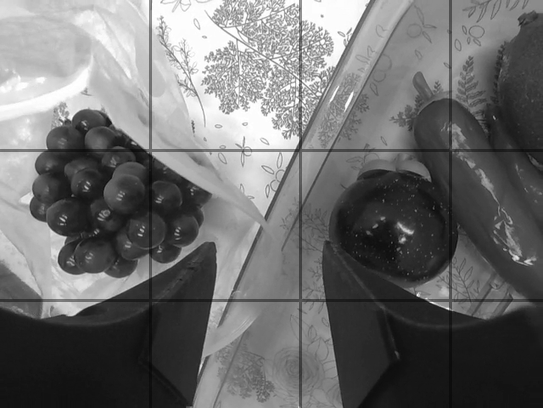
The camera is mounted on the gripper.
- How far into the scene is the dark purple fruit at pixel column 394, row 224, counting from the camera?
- Around 15.6 cm.
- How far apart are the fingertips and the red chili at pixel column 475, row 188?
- Looks like 10.5 cm.
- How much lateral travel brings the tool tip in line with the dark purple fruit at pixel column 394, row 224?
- 5.9 cm right, more or less.
